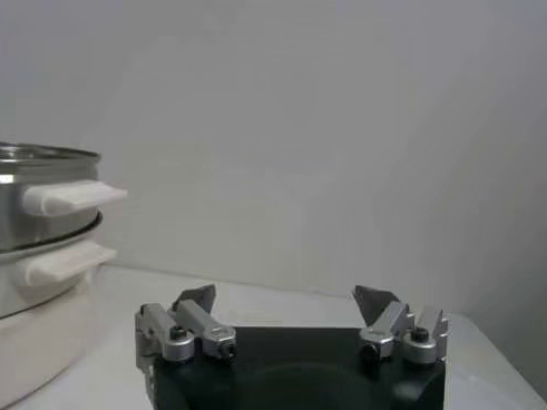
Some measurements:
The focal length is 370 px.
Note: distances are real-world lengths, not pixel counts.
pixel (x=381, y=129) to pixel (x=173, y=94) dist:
34.7 cm.
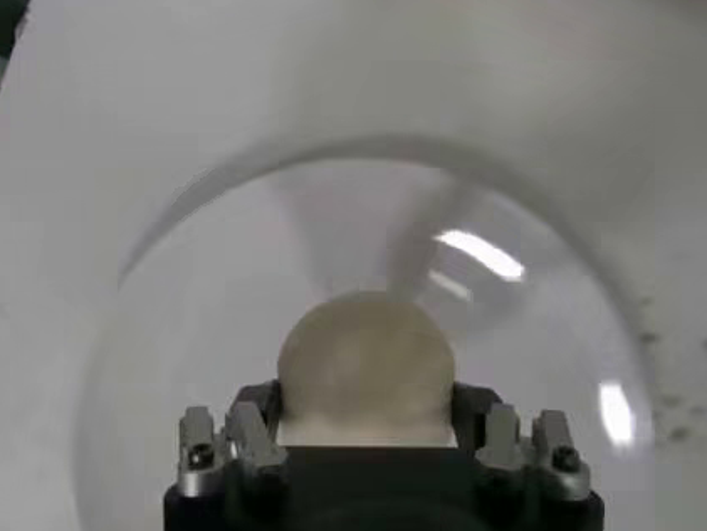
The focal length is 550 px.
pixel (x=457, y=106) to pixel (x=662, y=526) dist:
28.2 cm.
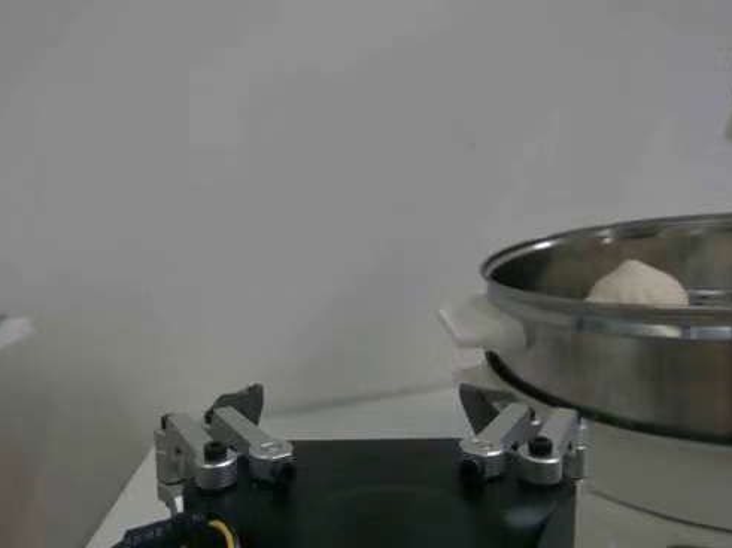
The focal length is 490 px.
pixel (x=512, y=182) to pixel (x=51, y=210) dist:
61.5 cm.
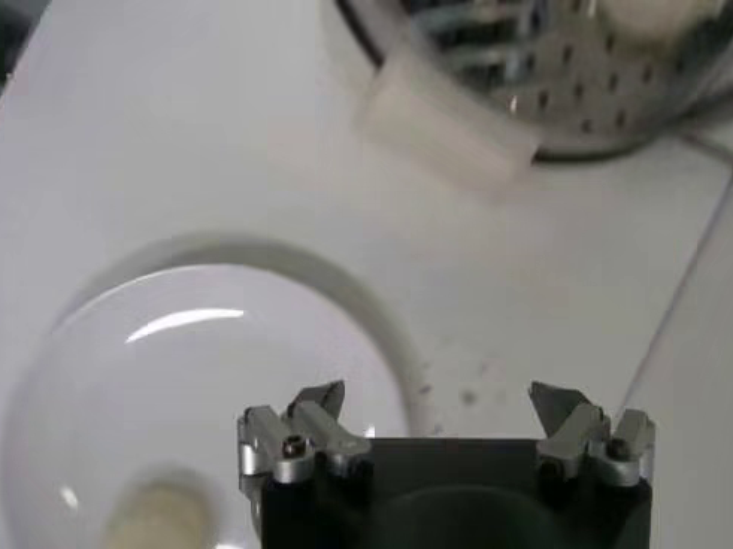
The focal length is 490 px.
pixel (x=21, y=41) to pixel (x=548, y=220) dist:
91.0 cm.
